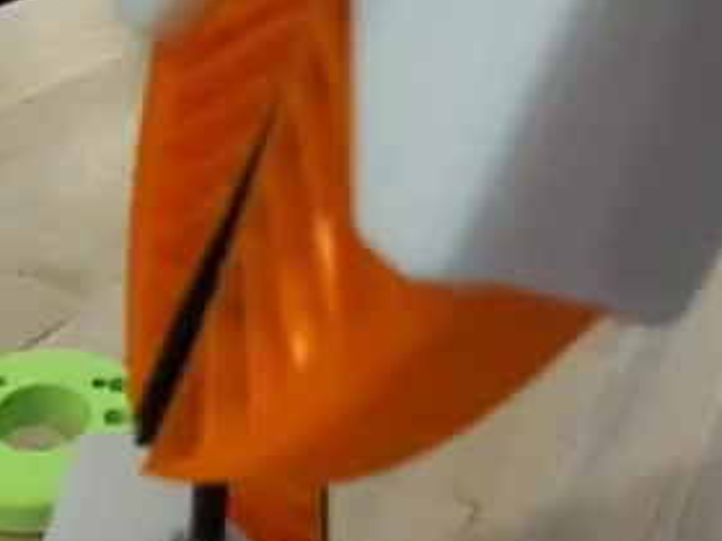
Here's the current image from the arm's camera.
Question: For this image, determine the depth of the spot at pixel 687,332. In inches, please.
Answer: It's roughly 19.6 inches from the lens.

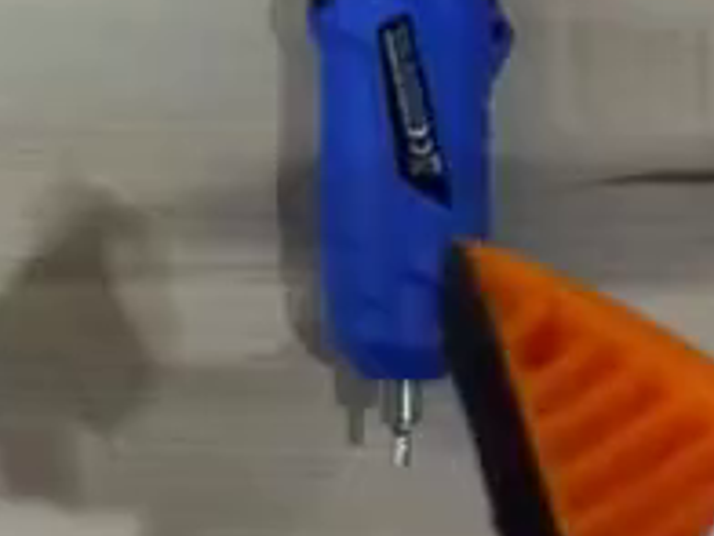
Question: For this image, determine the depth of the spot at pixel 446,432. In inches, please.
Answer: It's roughly 15.9 inches from the lens.

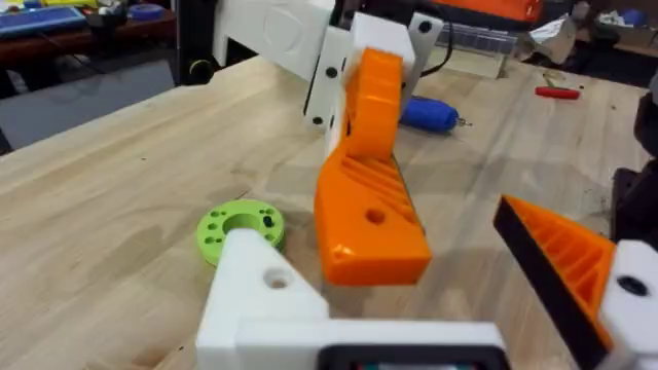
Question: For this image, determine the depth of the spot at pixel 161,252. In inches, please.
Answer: It's roughly 14.9 inches from the lens.

